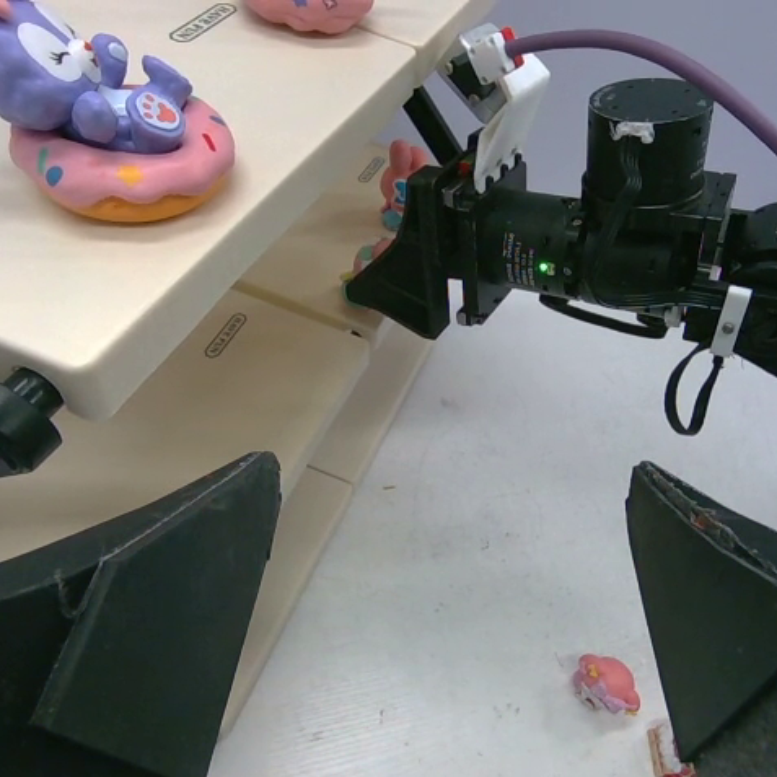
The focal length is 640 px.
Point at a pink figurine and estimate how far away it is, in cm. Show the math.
Location: (603, 683)
Edge pixels: (604, 708), (610, 656)
Size in pixels = √((610 - 604)² + (708 - 656)²) = 52 px
Physical size ≈ 4.1 cm
Depth = focal length × physical size / size in pixels = 640 × 4.1 / 52 = 50.5 cm
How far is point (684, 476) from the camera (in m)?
0.733
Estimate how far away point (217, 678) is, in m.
0.116
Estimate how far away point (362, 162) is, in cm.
58.9
